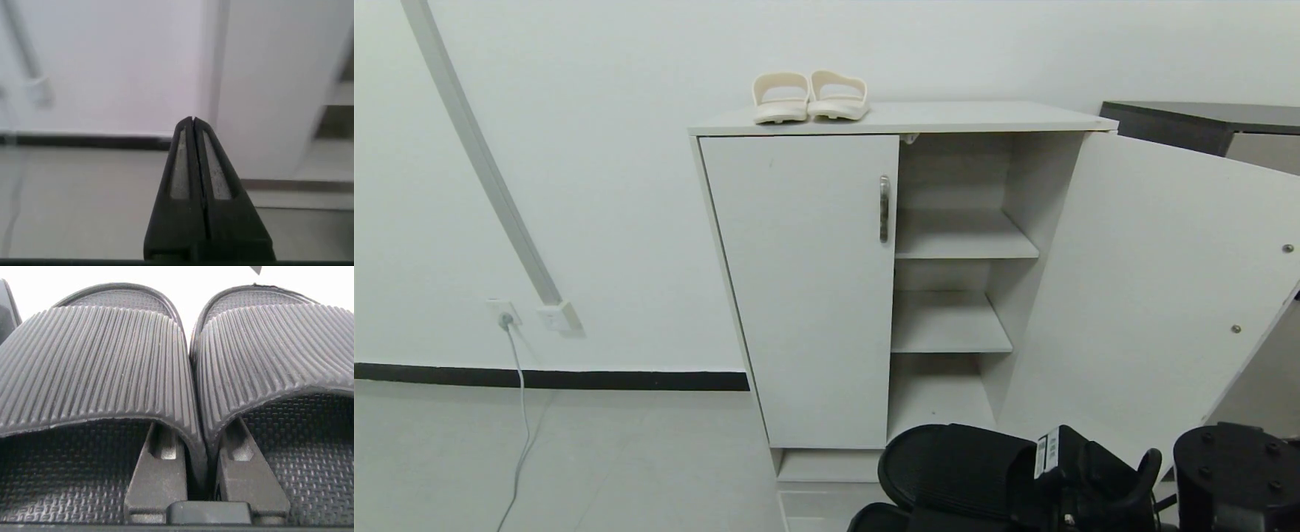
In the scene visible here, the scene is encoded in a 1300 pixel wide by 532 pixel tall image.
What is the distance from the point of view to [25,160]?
0.731m

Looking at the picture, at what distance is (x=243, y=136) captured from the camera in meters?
0.476

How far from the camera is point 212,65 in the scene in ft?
1.296

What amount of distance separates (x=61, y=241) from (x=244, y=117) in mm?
494

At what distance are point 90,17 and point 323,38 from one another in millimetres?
486

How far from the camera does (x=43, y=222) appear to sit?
1.904 feet

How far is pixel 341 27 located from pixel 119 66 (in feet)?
1.556

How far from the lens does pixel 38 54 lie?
23.99 inches

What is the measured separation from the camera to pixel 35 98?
65.8 centimetres

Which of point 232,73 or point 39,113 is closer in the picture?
point 232,73

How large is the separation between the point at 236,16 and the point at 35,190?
25.70 inches

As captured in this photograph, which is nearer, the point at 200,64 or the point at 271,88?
the point at 271,88

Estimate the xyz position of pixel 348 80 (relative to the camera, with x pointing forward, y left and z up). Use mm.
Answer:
(575, -411, 124)

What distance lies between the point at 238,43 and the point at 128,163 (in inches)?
19.01

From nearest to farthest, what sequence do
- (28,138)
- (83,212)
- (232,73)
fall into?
(232,73) < (83,212) < (28,138)

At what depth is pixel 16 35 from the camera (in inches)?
22.53

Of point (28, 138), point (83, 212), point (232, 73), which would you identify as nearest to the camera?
point (232, 73)

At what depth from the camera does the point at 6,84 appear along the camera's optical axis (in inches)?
25.80

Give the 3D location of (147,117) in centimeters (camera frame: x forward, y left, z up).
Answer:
(70.1, 8.6, 4.4)

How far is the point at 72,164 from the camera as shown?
715mm

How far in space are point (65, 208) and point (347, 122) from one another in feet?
2.556

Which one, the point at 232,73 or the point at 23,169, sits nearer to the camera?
the point at 232,73

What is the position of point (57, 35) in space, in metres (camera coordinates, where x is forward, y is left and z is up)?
(0.584, 0.295, 0.239)
